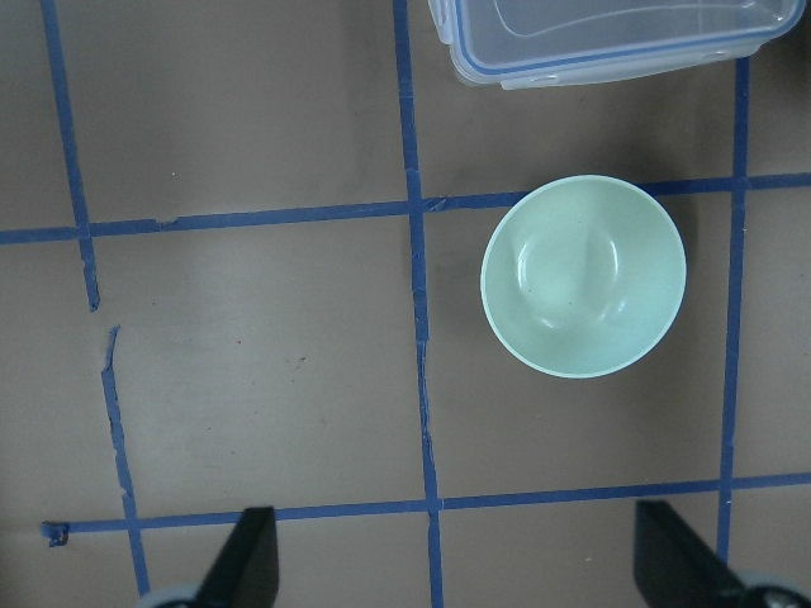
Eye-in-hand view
Which way should I jog the tool to line it up with the green bowl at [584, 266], left or right?
Right
How far do you have to raise or lower the gripper, in its own frame, to point straight at the green bowl? (Unit: inches)
Up: 2.1 inches
Measured only along the gripper's pointing direction, how far away from the fingertips is the green bowl? (Unit: inches)
11.4 inches
